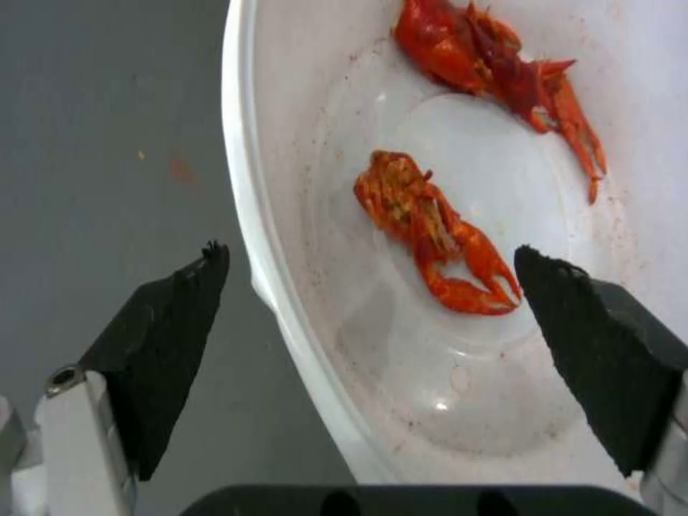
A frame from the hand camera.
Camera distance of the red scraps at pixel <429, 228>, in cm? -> 16.2 cm
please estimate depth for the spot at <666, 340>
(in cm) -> 7.7 cm
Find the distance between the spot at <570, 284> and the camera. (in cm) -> 9.6 cm
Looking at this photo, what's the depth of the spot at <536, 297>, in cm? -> 11.2 cm
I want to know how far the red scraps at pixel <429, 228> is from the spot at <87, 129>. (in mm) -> 168 mm
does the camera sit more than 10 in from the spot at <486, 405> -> No
